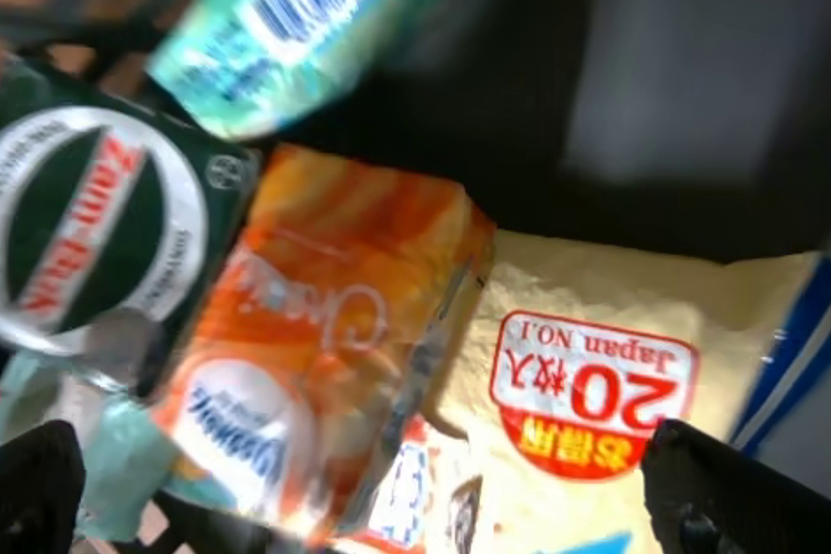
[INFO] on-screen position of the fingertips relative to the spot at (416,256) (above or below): below
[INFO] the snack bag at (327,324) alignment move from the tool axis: 0.5 cm to the left, 0.8 cm up
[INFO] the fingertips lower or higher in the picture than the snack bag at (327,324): lower
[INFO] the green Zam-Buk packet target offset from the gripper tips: 6.2 cm to the left, 1.8 cm up, 5.0 cm forward
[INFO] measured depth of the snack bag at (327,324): 11.5 cm
